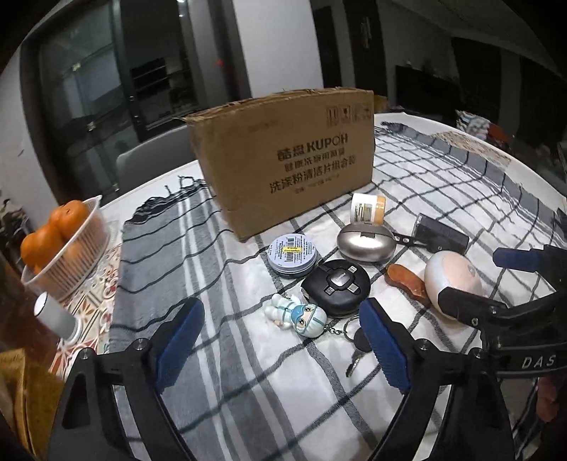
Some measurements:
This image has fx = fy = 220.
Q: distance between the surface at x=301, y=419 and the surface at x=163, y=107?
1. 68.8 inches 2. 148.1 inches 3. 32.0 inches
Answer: 2
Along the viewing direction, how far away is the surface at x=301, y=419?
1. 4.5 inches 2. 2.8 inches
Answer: 1
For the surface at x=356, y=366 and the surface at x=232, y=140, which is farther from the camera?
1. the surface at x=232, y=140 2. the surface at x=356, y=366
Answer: 1
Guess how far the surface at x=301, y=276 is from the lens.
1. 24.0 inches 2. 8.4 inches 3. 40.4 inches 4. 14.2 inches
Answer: 2
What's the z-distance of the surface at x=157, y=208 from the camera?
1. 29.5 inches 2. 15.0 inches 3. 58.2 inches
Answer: 2
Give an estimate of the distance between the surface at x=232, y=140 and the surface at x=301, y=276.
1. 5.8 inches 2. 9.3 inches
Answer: 1
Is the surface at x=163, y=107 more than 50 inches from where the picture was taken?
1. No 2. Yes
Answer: 2
